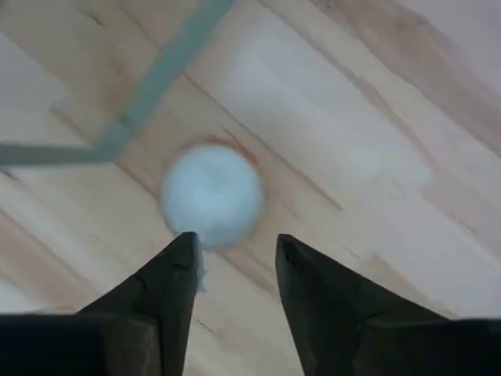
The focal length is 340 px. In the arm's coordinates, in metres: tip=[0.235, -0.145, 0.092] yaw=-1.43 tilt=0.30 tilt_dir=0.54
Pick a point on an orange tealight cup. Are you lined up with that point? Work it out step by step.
Orange tealight cup: at (212, 195)
Going straight down, the gripper lands at: (240, 212)
Gap right in the picture ~ -0.015 m
Gap up in the picture ~ 0.009 m
Picture right, in the arm's axes = (cos(yaw), sin(yaw)) = (cos(-1.43), sin(-1.43)) = (0.140, -0.990)
Picture up, in the arm's axes = (-sin(yaw), cos(yaw)) = (0.990, 0.140)
Move = gap right * picture right + gap up * picture up = -0.015 * (0.140, -0.990) + 0.009 * (0.990, 0.140) = (0.007, 0.016) m
Target = tip + move = (0.235, -0.145) + (0.007, 0.016) = (0.242, -0.129) m
Distance to move = sqrt(0.007**2 + 0.016**2) = 0.017 m
Lined up (within 0.02 m)? 0.017 < 0.02, so yes
